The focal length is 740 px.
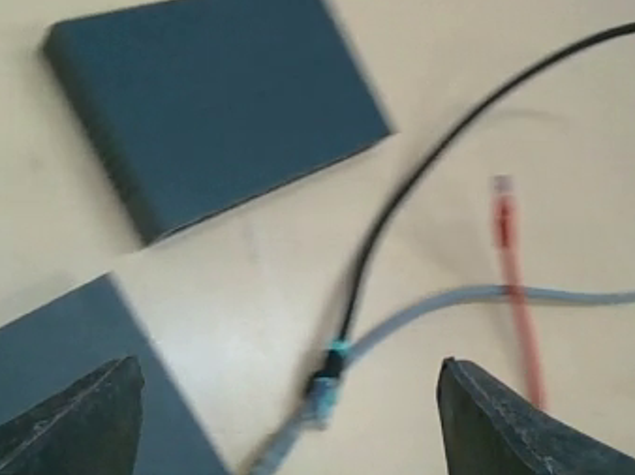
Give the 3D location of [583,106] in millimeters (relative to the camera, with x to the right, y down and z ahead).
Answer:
(207, -102, 579)

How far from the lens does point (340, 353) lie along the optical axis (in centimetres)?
35.5

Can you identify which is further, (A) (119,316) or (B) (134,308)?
(B) (134,308)

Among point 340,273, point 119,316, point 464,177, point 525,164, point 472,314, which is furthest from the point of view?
point 525,164

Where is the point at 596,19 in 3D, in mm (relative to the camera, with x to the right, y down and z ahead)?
(236, -183, 633)

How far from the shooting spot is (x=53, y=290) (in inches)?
11.73

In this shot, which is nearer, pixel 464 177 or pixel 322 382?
pixel 322 382

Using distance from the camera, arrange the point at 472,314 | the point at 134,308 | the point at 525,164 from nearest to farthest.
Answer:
the point at 134,308 → the point at 472,314 → the point at 525,164

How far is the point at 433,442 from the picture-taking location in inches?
15.24

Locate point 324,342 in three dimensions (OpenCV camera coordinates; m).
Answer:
(0.003, 0.053, 0.366)

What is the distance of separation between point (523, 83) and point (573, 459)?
19.06 inches

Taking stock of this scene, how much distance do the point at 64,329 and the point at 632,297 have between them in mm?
422

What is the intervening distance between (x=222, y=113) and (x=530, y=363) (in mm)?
246

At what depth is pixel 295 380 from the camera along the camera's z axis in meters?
0.35

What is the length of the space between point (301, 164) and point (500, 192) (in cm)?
17.8

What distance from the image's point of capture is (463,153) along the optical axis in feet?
1.56

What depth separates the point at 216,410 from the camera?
32.1 cm

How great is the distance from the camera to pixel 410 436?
0.38m

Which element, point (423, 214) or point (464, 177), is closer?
point (423, 214)

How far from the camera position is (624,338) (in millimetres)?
518

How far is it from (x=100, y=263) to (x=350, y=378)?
0.14 m

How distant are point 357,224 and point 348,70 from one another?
0.270 feet

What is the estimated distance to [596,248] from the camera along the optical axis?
531 millimetres
